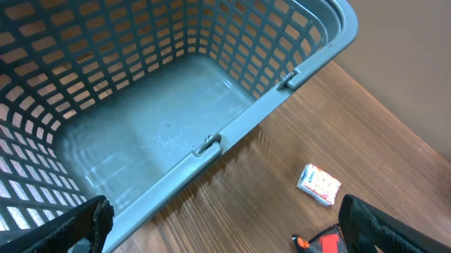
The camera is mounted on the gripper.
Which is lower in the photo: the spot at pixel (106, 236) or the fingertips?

the spot at pixel (106, 236)

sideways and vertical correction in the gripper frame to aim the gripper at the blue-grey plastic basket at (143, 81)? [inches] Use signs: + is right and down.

[-6.8, 2.0]

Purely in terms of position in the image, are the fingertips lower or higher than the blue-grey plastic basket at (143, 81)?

lower

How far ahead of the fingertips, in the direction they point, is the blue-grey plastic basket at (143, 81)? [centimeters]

39.6

